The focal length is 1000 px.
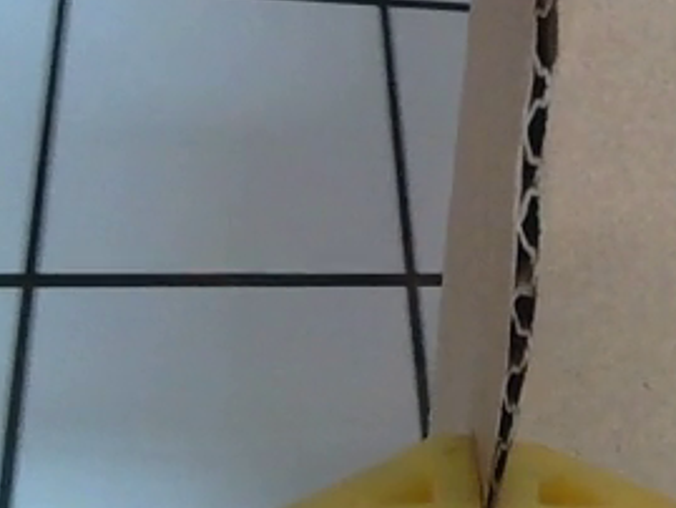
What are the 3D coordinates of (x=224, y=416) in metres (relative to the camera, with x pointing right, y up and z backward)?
(-0.027, -0.039, -0.258)

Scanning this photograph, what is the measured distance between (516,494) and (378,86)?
0.239 meters

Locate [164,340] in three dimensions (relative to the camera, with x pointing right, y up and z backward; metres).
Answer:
(-0.043, -0.021, -0.264)

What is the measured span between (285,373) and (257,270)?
0.030 meters

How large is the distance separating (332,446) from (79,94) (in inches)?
4.87

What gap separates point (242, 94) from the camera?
30.0 centimetres

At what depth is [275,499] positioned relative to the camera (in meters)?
0.250

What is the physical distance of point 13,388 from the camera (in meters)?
0.254

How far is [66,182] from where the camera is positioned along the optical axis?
28.0 cm

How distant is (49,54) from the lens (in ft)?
0.974

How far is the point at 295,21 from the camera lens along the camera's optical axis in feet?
1.033

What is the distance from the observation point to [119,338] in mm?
262

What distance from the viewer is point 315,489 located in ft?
0.829

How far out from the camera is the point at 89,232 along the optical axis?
0.274 meters

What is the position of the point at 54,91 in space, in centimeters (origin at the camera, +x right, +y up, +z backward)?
(-8.0, 4.7, -29.2)
